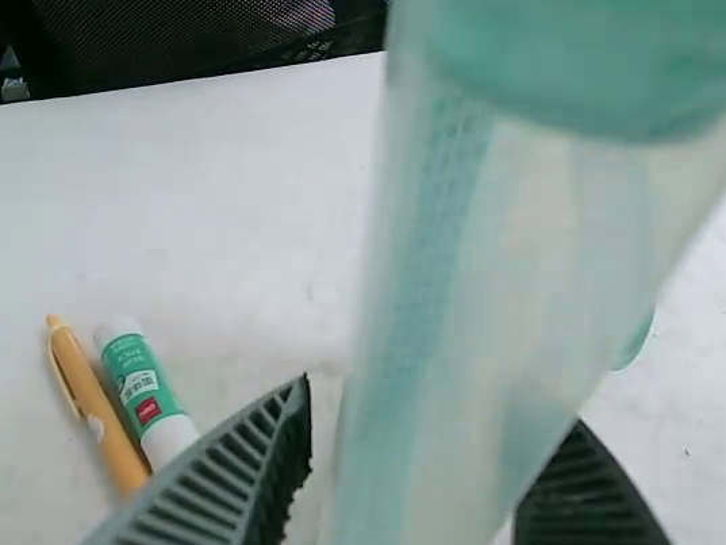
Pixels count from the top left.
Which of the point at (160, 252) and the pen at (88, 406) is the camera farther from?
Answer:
point at (160, 252)
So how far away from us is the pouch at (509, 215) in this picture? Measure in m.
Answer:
0.098
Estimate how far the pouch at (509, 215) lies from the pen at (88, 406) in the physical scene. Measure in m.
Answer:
0.214
